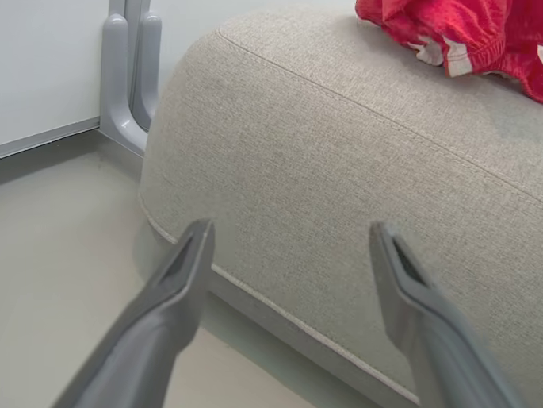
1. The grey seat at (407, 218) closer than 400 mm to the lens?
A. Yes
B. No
A
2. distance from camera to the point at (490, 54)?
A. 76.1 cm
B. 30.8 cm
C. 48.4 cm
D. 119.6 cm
B
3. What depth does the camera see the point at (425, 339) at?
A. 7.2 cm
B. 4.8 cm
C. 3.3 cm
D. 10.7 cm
A
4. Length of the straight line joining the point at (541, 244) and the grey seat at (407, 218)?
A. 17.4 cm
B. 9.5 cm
B
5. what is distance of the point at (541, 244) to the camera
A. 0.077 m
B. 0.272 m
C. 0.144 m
B
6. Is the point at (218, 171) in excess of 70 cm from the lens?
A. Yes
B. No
B
